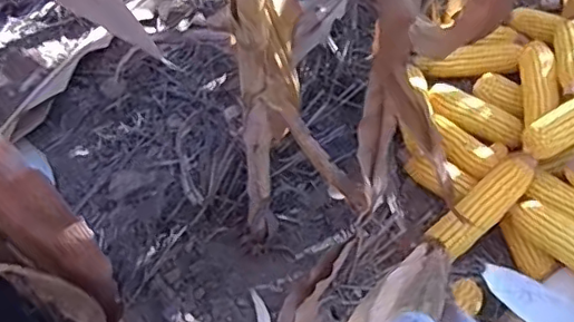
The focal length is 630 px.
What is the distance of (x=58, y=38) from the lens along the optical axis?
1.07 meters

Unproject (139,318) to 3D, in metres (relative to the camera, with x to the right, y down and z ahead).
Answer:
(-0.206, 0.218, 0.887)

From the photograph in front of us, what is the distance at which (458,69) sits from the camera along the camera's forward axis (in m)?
1.08

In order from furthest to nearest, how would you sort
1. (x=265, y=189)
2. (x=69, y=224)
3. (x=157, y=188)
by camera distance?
(x=157, y=188)
(x=265, y=189)
(x=69, y=224)

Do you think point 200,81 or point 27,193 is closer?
point 27,193

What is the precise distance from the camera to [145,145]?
3.180ft

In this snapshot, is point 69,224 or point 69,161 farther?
point 69,161

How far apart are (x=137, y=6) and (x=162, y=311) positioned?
562 mm

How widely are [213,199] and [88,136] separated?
9.42 inches

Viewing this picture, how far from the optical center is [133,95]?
1.03m

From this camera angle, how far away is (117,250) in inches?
35.26

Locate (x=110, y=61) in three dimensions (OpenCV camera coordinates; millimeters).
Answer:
(-302, -170, 1049)

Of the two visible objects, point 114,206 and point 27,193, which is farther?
point 114,206

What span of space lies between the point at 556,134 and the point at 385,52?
0.34 m

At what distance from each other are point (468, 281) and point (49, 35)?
0.80m

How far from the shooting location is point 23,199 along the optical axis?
16.76 inches

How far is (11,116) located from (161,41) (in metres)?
0.27

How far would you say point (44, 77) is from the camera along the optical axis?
1.02 metres

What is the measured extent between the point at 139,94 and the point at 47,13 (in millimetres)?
247

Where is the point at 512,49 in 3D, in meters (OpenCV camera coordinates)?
(0.375, -0.187, 1.045)

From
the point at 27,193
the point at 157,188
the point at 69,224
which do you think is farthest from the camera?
the point at 157,188

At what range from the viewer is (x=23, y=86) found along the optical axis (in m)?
1.00

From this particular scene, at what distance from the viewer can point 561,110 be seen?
92.3cm
